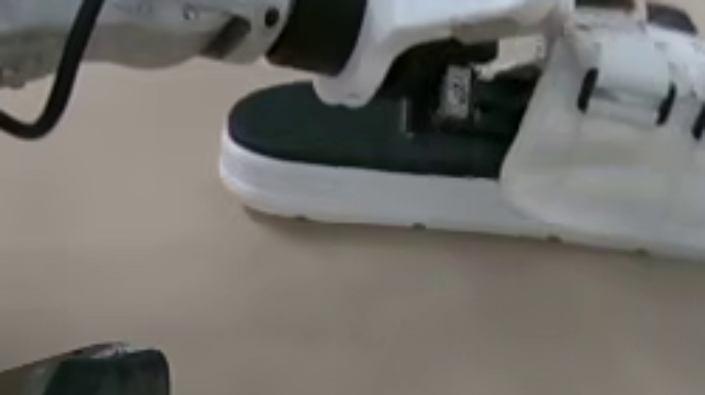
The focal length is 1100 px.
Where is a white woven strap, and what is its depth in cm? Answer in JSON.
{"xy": [658, 139], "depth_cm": 36.7}
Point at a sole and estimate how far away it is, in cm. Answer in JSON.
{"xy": [294, 190], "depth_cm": 39.7}
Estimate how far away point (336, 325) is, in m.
0.357
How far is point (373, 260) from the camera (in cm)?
38.6
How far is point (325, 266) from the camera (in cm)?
38.2
